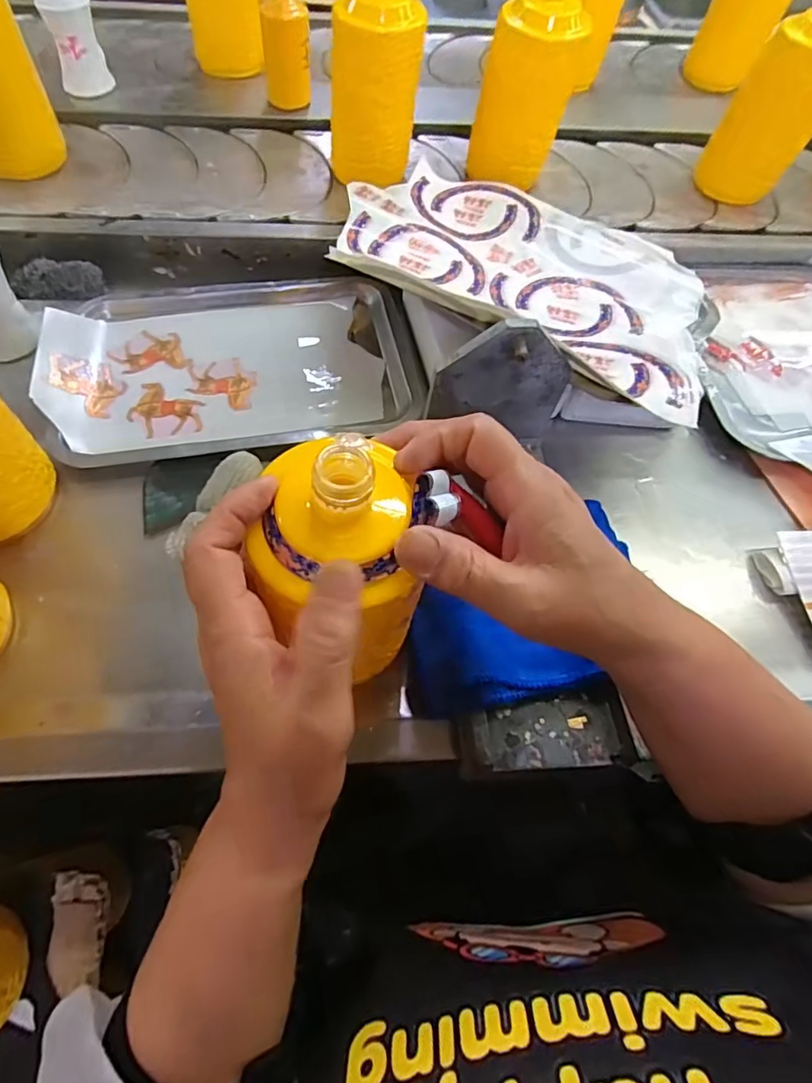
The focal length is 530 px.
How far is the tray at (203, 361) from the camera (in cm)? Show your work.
Edges: (30, 391), (412, 343)
True size ~ 35.0 cm
Apparent size = sqrt((412 - 30)**2 + (391 - 343)**2) = 385 px
Depth = focal length * true size / apparent size = 530 * 35.0 / 385 = 48.2 cm
